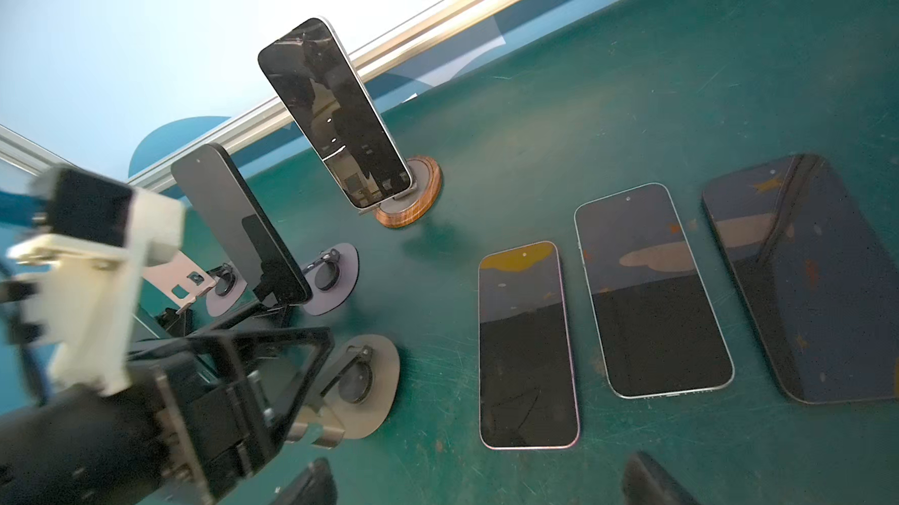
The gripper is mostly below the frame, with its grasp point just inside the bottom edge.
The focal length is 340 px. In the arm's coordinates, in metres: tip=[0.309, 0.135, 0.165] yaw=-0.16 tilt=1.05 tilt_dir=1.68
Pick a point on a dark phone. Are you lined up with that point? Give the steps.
Dark phone: pixel (305, 64)
Spot straight below the gripper: (569, 482)
Gap right in the image ≈ -0.144 m
Gap up in the image ≈ 0.279 m
Image right, in the arm's axes = (cos(yaw), sin(yaw)) = (cos(-0.16), sin(-0.16)) = (0.987, -0.159)
Image up, in the arm's axes = (-sin(yaw), cos(yaw)) = (0.159, 0.987)
Move = gap right * image right + gap up * image up = -0.144 * (0.987, -0.159) + 0.279 * (0.159, 0.987) = (-0.098, 0.298) m
Goal = tip + move = (0.309, 0.135) + (-0.098, 0.298) = (0.211, 0.433) m
Length of the move = sqrt((-0.098)^2 + 0.298^2) = 0.314 m
Lined up (within 0.02 m)? 0.314 >= 0.02, so no
